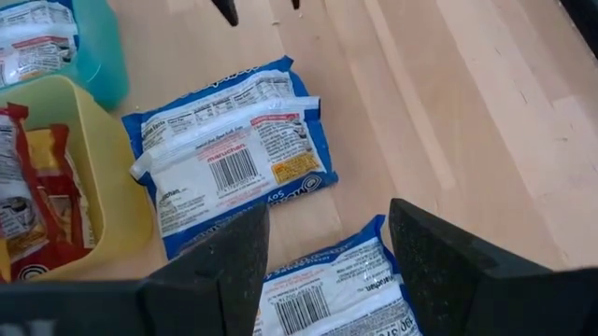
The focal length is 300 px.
1. Sideways and up-down adjustment to point the claw at the yellow tray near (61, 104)?
Left 7.1 inches / up 0.9 inches.
2. Find the depth of the yellow tray.
8.5 inches.
3. hmm, the packet near (248, 160)... left of my hand or right?
Left.
